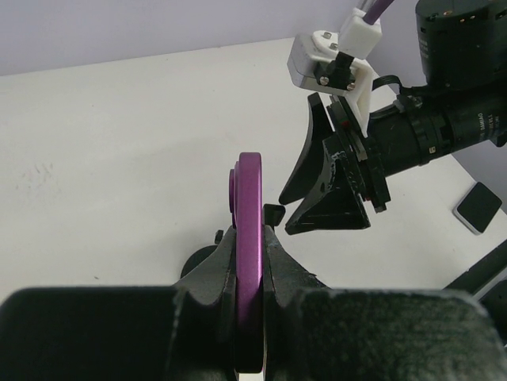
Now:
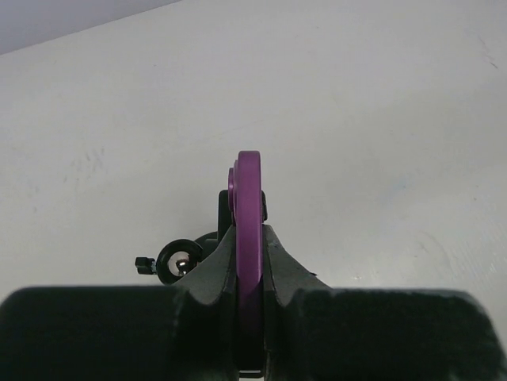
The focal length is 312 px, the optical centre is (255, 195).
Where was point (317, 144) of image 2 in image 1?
[217, 164]
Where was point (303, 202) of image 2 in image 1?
[209, 200]
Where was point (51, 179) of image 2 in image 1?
[0, 187]
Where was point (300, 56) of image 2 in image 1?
[203, 108]
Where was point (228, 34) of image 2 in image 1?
[150, 88]
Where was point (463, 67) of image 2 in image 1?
[301, 122]
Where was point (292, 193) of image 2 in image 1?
[202, 194]
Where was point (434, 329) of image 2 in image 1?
on the gripper
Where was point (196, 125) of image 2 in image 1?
[129, 149]
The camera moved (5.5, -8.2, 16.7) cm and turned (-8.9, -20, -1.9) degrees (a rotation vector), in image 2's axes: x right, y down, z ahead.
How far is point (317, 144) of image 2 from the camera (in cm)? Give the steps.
Match in image 1: (217, 164)
Lens distortion: small
Corrected for the turn = (217, 164) rotated by (8.9, 20, 1.9) degrees = (330, 113)
Disparity in y = 113 − 144 = -31 px
Pixels from centre = 113 − 195 = -82 px
Depth = (focal length × move down − pixels from centre × move ahead) ÷ disparity = (312 × (-8.2) − (-82) × 16.7) ÷ (-31) = (-2558.4 − (-1369.4)) ÷ (-31) = -1189 ÷ (-31) = 38.4 cm
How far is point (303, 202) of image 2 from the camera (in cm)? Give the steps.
Match in image 1: (209, 200)
Lens distortion: small
Corrected for the turn = (209, 200) rotated by (8.9, 20, 1.9) degrees = (320, 151)
Disparity in y = 151 − 202 = -51 px
Pixels from centre = 151 − 195 = -44 px
Depth = (focal length × move down − pixels from centre × move ahead) ÷ disparity = (312 × (-8.2) − (-44) × 16.7) ÷ (-51) = (-2558.4 − (-734.8)) ÷ (-51) = -1823.6 ÷ (-51) = 35.8 cm
